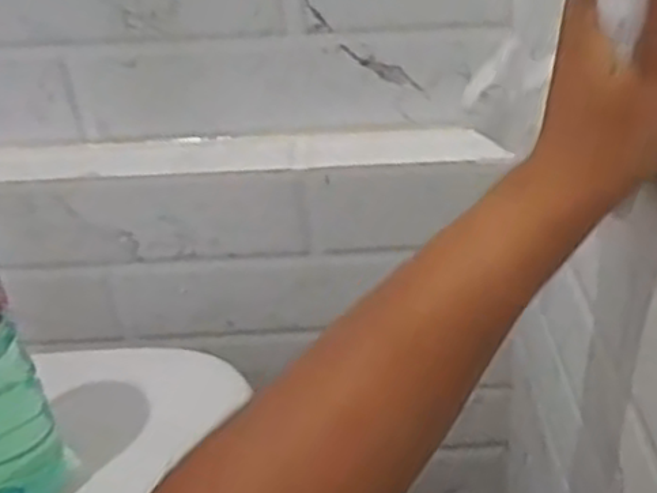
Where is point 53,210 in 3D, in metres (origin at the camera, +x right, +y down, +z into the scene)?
(-0.190, -0.026, 0.646)

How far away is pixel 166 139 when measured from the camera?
2.116 ft

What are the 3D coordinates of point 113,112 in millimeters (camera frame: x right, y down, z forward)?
(-145, -93, 629)

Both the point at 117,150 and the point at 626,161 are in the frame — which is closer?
the point at 626,161

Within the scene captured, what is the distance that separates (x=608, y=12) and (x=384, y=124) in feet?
1.08

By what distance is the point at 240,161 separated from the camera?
0.63 metres

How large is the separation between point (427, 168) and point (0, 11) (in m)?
0.29

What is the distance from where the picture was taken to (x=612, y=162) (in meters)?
0.32

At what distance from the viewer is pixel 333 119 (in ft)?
2.07

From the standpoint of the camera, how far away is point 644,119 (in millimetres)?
309

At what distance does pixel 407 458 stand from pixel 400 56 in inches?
13.21

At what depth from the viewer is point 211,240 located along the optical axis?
64.7cm

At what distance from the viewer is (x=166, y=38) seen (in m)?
0.60

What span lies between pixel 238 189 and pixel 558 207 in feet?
1.10

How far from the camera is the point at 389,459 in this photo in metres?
0.34

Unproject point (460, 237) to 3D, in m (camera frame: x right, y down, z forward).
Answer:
(0.053, -0.004, 0.342)

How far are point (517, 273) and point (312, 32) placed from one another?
0.31 metres

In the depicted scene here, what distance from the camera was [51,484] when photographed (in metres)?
0.52

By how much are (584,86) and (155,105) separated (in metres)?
0.38

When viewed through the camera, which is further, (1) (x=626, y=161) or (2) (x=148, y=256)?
(2) (x=148, y=256)
